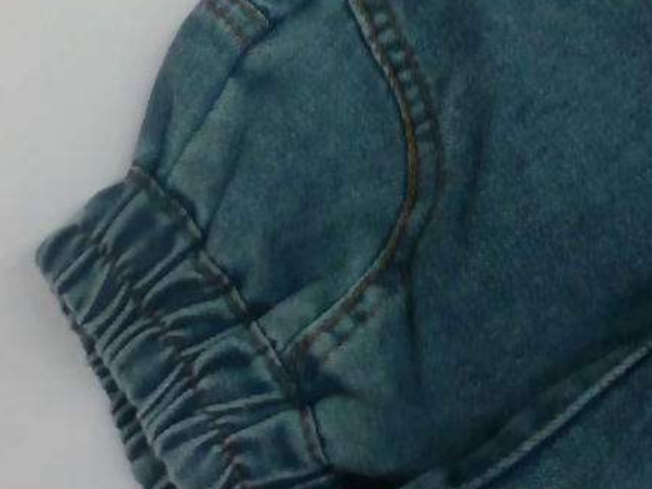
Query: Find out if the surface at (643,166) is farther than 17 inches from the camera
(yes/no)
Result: No.
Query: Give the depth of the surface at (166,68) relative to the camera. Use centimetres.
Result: 26.4
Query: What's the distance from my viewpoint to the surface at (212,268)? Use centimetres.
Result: 25.3
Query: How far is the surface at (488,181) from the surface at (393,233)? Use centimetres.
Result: 2.9
